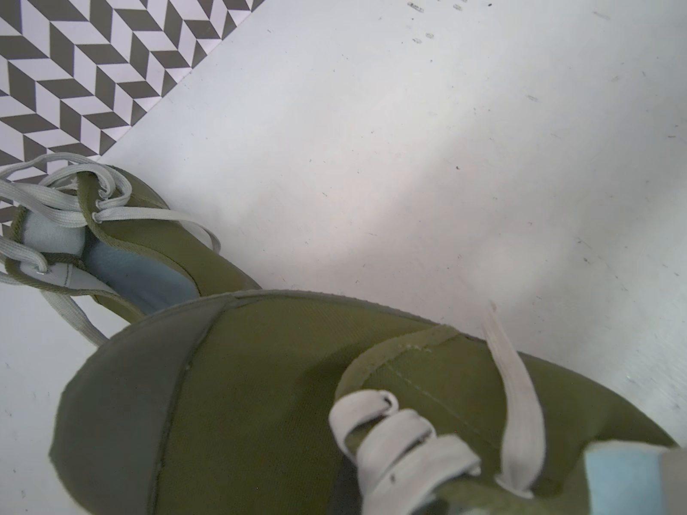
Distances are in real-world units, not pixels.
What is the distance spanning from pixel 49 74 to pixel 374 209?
34.6 centimetres

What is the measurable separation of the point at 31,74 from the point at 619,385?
54.1cm

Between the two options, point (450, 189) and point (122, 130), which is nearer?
point (450, 189)

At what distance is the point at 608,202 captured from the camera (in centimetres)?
20.5

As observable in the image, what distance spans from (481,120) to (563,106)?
60 millimetres

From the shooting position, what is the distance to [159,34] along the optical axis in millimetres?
327

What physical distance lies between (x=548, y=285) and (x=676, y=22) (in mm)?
227

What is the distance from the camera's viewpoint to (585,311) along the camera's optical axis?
191 mm

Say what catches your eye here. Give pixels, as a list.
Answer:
- olive shoe (275, 402)

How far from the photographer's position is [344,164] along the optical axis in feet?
0.862

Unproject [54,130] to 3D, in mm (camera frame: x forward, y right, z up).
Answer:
(319, -310, 127)

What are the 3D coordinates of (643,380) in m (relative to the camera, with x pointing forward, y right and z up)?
(0.175, 0.188, -0.072)

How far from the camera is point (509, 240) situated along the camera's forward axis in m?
0.215

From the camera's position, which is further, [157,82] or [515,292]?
[157,82]

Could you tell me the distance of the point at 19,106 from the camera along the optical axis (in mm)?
293

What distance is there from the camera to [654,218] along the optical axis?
19.5 centimetres

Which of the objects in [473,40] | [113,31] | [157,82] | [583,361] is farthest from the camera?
[157,82]

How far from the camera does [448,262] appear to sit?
8.67 inches
